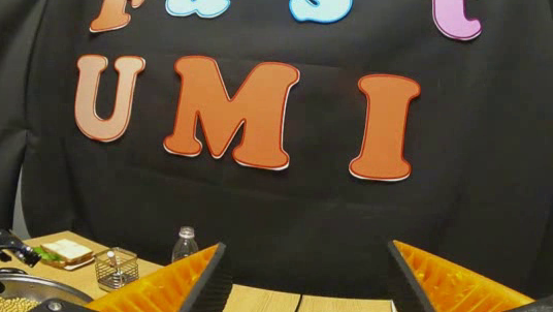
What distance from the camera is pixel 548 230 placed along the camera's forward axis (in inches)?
28.39

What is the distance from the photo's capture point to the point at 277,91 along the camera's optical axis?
2.693 feet

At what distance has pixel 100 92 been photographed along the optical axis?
3.086ft

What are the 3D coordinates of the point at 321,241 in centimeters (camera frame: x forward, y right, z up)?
(82.8, 11.0, -24.4)

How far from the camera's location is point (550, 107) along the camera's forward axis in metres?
0.71

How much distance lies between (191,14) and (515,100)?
3.057ft

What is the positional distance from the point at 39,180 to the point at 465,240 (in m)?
1.36

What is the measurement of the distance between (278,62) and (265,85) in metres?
0.07

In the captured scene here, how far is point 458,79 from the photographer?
0.74 m

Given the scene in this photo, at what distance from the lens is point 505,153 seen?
737 millimetres

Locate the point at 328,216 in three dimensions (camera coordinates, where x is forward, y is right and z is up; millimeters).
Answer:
(821, 127, -170)

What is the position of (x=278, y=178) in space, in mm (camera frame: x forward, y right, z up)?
(840, 4, -62)

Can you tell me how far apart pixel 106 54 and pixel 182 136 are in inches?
16.29

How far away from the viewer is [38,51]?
3.200ft

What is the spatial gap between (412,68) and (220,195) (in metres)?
0.61

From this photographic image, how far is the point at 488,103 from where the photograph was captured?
0.74 meters

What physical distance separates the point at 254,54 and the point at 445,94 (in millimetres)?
497

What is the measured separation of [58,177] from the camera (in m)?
1.02
